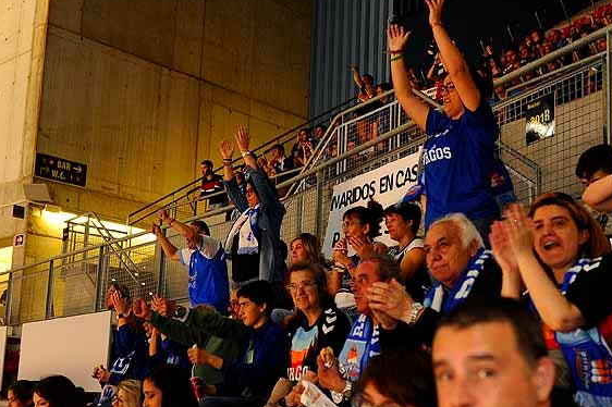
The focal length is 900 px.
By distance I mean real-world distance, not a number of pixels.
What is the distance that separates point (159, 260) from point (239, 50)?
7.93m

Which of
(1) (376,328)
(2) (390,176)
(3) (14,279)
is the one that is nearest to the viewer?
(1) (376,328)

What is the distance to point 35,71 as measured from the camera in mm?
14156

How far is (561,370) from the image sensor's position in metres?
2.14

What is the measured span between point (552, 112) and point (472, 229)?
254 centimetres

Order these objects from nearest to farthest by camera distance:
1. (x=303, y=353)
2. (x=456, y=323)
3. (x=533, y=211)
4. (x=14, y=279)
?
(x=456, y=323) → (x=533, y=211) → (x=303, y=353) → (x=14, y=279)

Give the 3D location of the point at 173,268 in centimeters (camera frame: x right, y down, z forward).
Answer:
(-129, 63, 875)

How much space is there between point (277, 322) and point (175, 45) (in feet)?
34.9

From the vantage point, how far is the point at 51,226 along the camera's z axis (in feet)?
45.6

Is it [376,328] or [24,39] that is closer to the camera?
[376,328]

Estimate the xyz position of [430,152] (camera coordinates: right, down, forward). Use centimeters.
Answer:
(62, -25, 456)

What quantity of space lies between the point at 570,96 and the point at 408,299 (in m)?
2.93

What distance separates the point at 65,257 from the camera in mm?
10236

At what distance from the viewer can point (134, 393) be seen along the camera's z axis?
177 inches

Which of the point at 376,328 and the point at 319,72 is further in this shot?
the point at 319,72

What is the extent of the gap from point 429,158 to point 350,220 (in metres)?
0.75

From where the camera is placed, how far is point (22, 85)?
14297 mm

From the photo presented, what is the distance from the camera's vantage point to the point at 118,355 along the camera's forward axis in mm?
7368

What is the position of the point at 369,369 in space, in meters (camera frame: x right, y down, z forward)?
(0.16, 0.42, 2.27)

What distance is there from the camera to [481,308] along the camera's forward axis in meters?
1.65

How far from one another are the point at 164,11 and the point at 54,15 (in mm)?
1890

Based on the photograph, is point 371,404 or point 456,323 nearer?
point 456,323

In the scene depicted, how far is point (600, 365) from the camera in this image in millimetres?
2582
